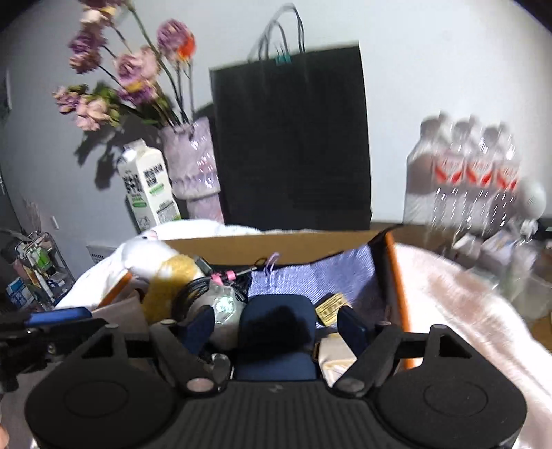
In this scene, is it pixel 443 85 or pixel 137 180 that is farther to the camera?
pixel 137 180

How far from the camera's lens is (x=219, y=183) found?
1.512ft

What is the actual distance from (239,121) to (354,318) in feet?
1.186

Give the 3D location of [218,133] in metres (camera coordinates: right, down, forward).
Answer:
(-0.099, -0.192, 0.389)

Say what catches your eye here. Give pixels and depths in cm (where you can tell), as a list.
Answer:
- milk carton [150,187]: 44.1 cm
- dark blue case [276,332]: 20.9 cm
- open cardboard box [276,244]: 30.6 cm
- purple woven cloth [317,276]: 27.7 cm
- black paper bag [293,138]: 36.0 cm
- clear round ball [224,307]

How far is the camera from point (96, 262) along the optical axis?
1.041 metres

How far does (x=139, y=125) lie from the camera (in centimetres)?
55.2

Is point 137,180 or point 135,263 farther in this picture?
point 137,180

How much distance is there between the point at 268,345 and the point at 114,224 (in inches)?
34.75

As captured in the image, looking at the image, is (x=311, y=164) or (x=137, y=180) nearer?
(x=311, y=164)

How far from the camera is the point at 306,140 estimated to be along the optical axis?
35.4 centimetres

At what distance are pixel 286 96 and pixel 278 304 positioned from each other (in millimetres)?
292

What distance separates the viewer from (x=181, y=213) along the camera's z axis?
0.548 meters

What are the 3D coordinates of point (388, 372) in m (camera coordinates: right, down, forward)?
(0.032, 0.036, 0.063)

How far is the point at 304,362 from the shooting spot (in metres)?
0.187

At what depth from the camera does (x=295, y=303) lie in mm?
236

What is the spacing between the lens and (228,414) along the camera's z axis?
4.3 cm

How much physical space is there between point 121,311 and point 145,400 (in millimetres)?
208
